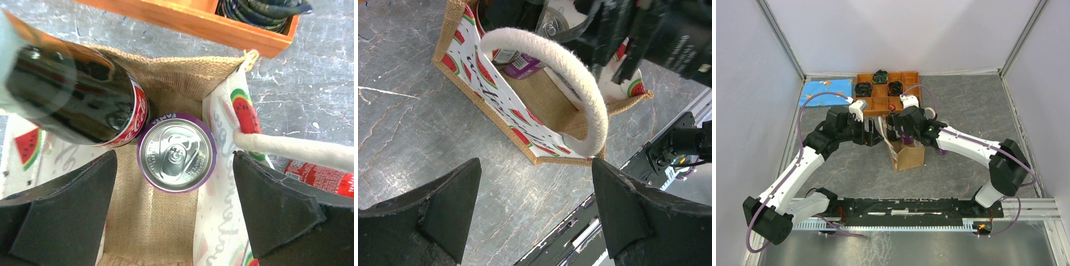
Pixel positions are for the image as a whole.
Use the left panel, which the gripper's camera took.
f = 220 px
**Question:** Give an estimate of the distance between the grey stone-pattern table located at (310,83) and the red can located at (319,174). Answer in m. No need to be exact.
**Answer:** 0.13

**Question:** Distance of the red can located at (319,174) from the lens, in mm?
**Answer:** 202

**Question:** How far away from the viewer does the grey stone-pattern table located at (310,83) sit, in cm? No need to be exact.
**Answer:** 27

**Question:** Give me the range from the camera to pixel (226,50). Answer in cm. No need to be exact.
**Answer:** 28

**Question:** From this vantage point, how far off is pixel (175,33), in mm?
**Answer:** 276

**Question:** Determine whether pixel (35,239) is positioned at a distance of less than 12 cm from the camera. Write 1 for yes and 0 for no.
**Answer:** 1

